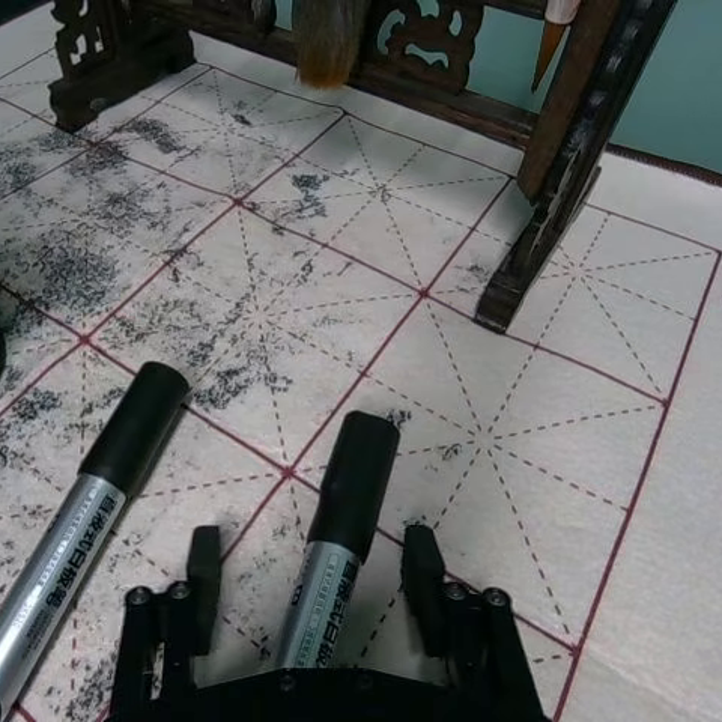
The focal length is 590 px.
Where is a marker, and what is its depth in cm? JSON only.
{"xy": [113, 473], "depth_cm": 18.7}
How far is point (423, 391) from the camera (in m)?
0.22
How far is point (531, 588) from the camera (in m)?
0.18
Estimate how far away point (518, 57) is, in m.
0.29
